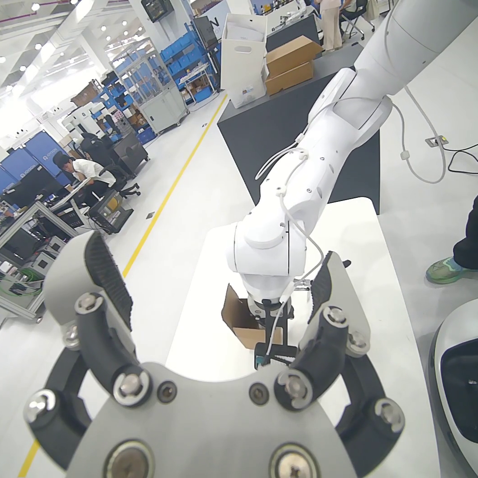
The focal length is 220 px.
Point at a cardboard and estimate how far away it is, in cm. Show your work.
Pixel: (301, 74)
Opposite edges: (266, 86), (313, 69)
Apparent size = sqrt((313 - 266)**2 + (86 - 69)**2) = 50 px
Actual size ~ 21.5 cm
Depth = focal length * actual size / apparent size = 220 * 21.5 / 50 = 94.6 cm
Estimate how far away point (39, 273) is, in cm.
257.8
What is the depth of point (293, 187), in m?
0.27
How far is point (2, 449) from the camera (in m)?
1.51
